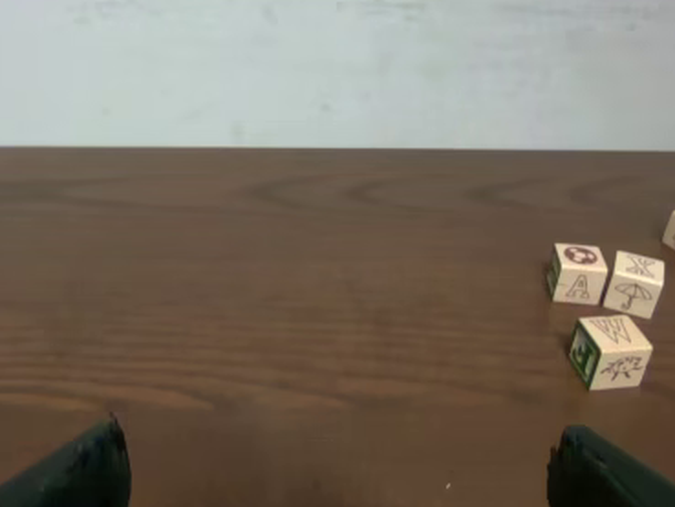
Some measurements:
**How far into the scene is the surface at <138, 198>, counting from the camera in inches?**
19.8 inches

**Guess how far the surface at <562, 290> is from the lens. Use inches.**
15.4 inches

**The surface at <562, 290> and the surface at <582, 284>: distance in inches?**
0.5 inches

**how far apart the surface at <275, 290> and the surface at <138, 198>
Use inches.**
7.0 inches

